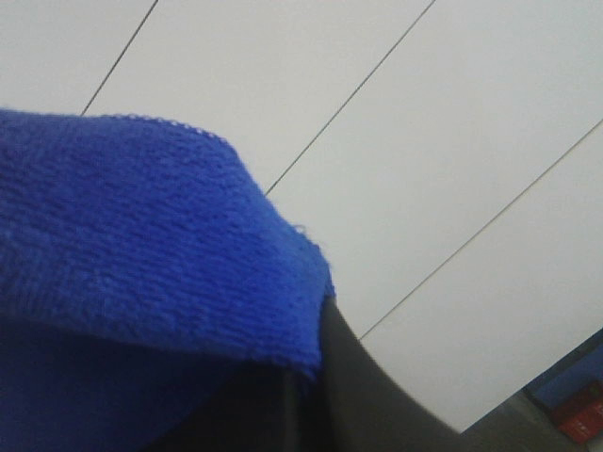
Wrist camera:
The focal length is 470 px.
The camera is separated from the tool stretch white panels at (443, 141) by 86.7 cm.
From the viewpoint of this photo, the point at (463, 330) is 100.4 cm away.
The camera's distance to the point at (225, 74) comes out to 88.7 cm.
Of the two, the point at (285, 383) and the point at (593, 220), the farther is the point at (593, 220).
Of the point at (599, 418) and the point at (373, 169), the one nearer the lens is the point at (373, 169).
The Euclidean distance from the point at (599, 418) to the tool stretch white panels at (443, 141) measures 190.2 cm.
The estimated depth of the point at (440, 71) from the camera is 82.3 cm.
